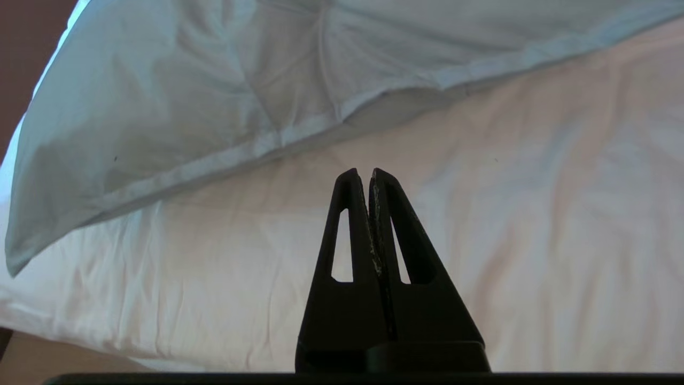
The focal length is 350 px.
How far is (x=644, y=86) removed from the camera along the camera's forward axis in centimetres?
28.6

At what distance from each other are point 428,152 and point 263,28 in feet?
0.572

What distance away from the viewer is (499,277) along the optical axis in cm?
26.1

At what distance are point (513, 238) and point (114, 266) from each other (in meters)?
0.414

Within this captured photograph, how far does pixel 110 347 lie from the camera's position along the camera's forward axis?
0.397 m

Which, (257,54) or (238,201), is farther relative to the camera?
(238,201)

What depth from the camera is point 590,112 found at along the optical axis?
0.951 ft

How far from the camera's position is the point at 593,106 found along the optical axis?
0.956 feet

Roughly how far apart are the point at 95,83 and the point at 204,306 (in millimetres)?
219

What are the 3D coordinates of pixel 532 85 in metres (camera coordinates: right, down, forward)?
(0.173, -0.101, 0.316)

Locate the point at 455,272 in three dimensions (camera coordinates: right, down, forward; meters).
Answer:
(0.088, 0.062, 0.273)

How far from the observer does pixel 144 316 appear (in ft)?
1.194

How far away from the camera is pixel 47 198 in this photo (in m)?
0.294

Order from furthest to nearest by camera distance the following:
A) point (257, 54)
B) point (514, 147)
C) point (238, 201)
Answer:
point (238, 201) > point (514, 147) > point (257, 54)

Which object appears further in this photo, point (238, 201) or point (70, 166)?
point (238, 201)

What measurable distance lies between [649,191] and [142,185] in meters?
0.401

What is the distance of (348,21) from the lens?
24.4 cm

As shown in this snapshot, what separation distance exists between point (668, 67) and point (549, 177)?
0.142m

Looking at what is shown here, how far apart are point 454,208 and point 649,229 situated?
133mm

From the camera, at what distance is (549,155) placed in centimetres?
28.2

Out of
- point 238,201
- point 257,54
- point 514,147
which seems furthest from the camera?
point 238,201

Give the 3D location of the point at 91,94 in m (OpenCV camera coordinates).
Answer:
(-0.199, -0.078, 0.267)
